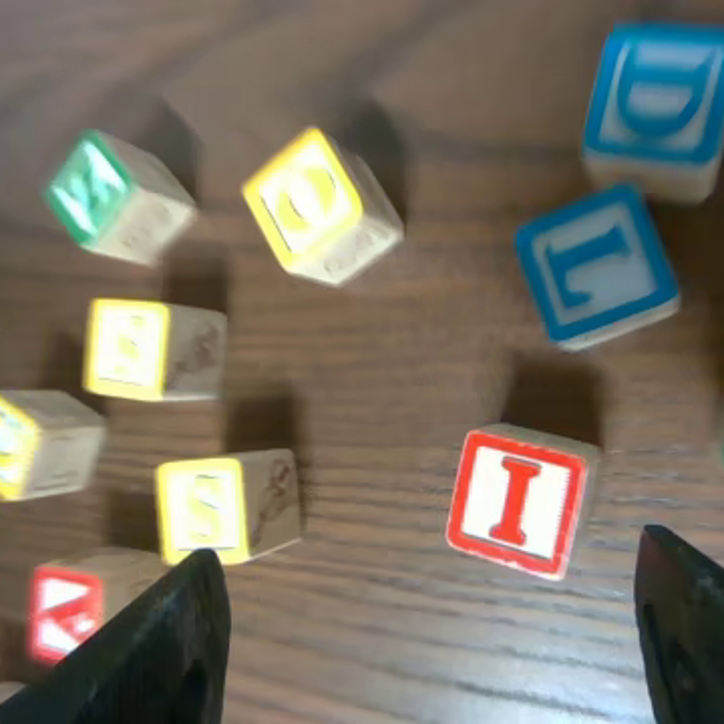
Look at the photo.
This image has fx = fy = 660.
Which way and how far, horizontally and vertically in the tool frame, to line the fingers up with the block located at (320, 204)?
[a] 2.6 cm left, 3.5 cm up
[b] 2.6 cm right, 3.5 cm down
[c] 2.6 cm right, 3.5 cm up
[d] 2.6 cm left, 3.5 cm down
[a]
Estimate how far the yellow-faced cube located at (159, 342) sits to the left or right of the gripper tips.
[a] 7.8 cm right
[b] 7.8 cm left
[b]
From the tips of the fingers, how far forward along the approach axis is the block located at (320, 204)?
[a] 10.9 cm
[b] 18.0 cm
[a]
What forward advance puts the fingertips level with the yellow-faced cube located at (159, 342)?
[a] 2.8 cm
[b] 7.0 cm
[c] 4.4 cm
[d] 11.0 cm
[d]
